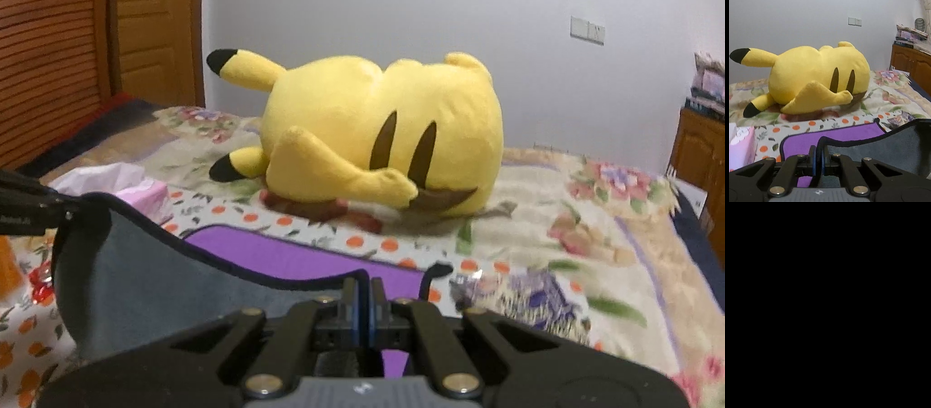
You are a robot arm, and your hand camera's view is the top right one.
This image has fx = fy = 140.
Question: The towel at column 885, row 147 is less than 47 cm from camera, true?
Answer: yes

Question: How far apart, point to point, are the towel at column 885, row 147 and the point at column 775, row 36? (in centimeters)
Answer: about 147.9 cm

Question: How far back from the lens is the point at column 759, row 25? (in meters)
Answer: about 1.177 m

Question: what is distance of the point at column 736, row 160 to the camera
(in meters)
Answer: about 0.193 m

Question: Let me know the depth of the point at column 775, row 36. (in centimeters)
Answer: about 129.0 cm

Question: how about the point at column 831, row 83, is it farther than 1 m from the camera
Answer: no

